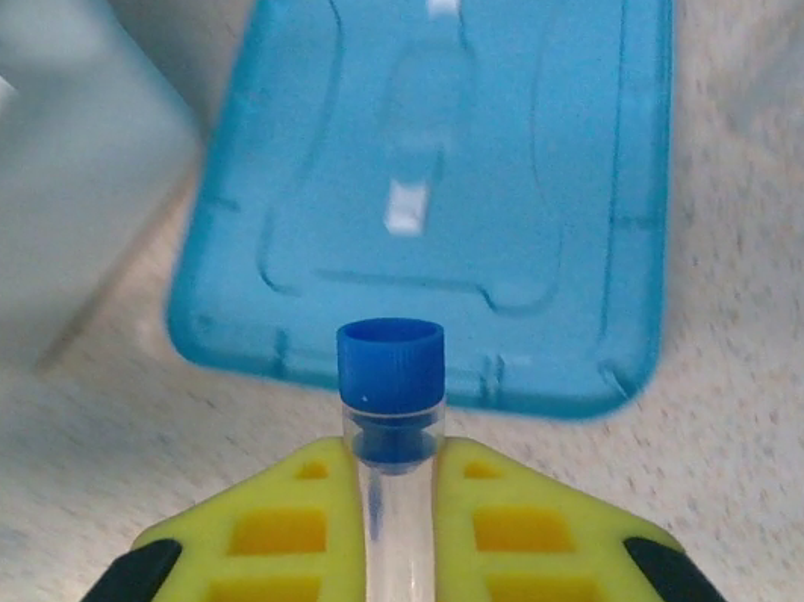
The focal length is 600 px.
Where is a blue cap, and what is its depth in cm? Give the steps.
Pixel: (391, 356)
Edge pixels: (338, 369), (443, 363)
Size in pixels = √((443 - 338)² + (369 - 363)²) = 105 px
Real size ≈ 1.6 cm
Depth = focal length × real size / size in pixels = 600 × 1.6 / 105 = 9.1 cm
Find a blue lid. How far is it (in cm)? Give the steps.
Pixel: (441, 144)
Edge pixels: (215, 134), (668, 155)
Size in pixels = √((668 - 215)² + (155 - 134)²) = 453 px
Real size ≈ 24.9 cm
Depth = focal length × real size / size in pixels = 600 × 24.9 / 453 = 33.0 cm
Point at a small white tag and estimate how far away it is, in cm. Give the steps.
Pixel: (408, 197)
Edge pixels: (388, 206), (425, 211)
Size in pixels = √((425 - 388)² + (211 - 206)²) = 37 px
Real size ≈ 2.0 cm
Depth = focal length × real size / size in pixels = 600 × 2.0 / 37 = 32.4 cm
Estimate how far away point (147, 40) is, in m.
0.417
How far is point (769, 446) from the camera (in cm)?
23.2
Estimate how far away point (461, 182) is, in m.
0.304
